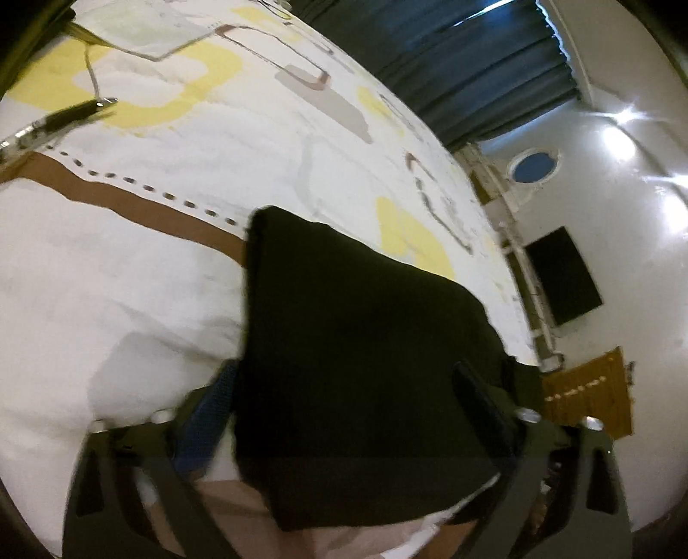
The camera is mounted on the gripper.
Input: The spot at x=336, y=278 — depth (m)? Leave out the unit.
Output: 0.140
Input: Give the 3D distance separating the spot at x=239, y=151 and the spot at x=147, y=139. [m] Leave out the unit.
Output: 0.071
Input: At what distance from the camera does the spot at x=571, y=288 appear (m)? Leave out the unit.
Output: 1.574
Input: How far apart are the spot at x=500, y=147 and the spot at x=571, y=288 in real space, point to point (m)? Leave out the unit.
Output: 2.285
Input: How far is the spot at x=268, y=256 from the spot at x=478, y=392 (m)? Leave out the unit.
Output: 0.102
